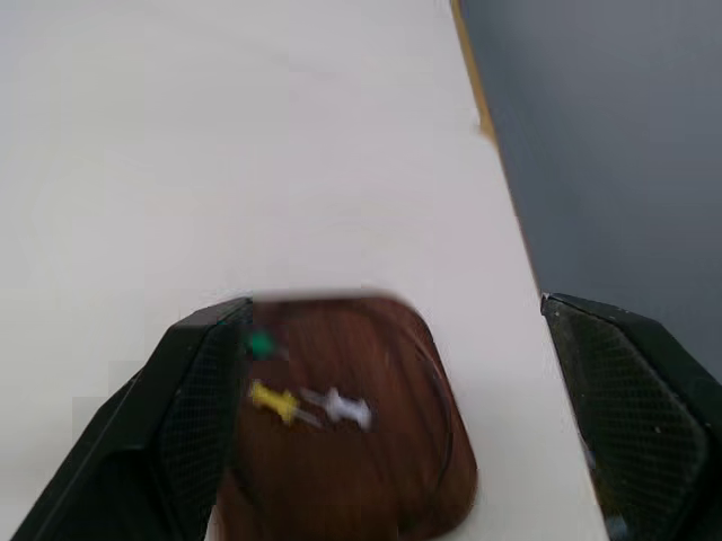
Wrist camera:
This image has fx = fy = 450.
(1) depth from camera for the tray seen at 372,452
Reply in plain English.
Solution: The tray seen at 372,452 has a depth from the camera of 17.2 centimeters.
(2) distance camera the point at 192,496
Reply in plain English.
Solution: The range from the camera to the point at 192,496 is 6.7 centimeters.
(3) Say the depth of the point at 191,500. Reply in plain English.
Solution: The depth at the point at 191,500 is 6.7 centimeters.
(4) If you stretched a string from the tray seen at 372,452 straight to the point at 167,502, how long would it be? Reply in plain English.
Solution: Between the tray seen at 372,452 and the point at 167,502, the distance is 12.2 centimeters.
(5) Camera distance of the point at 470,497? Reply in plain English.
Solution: The range from the camera to the point at 470,497 is 17.8 centimeters.
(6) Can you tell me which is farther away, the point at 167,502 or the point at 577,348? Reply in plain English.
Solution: Depth comparison of the point at 167,502 and the point at 577,348: the farther is the point at 577,348.
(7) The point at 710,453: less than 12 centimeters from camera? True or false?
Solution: true
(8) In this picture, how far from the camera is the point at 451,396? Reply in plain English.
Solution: The distance between the lens and the point at 451,396 is 19.2 centimeters.
